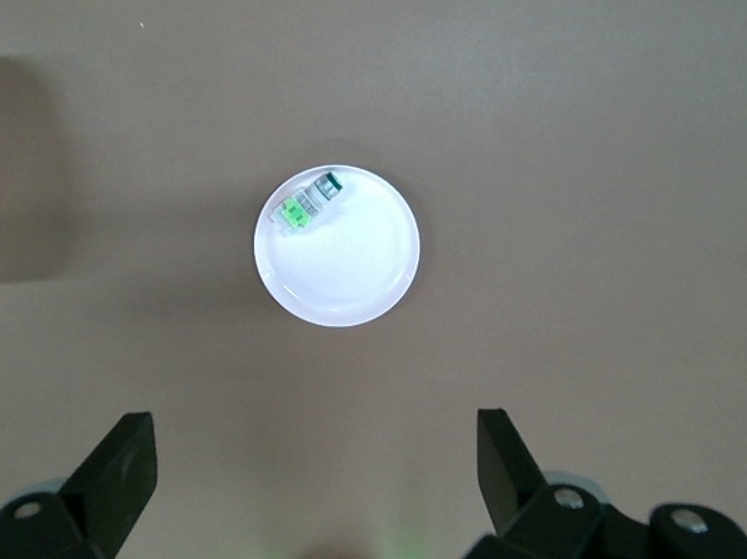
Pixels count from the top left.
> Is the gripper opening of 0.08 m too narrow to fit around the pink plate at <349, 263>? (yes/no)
yes
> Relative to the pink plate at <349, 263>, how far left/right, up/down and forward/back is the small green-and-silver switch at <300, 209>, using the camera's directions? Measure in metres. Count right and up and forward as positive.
(-0.053, +0.060, -0.035)
